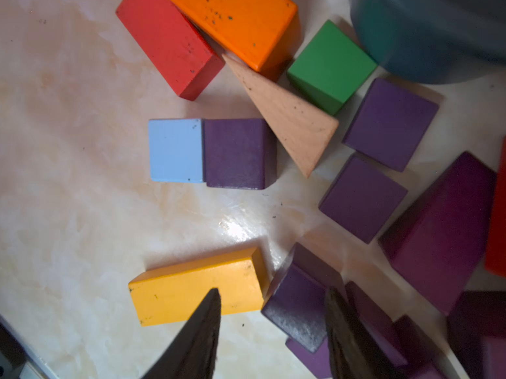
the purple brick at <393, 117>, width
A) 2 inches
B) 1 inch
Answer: B
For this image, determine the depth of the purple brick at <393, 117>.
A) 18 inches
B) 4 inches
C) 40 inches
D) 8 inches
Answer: B
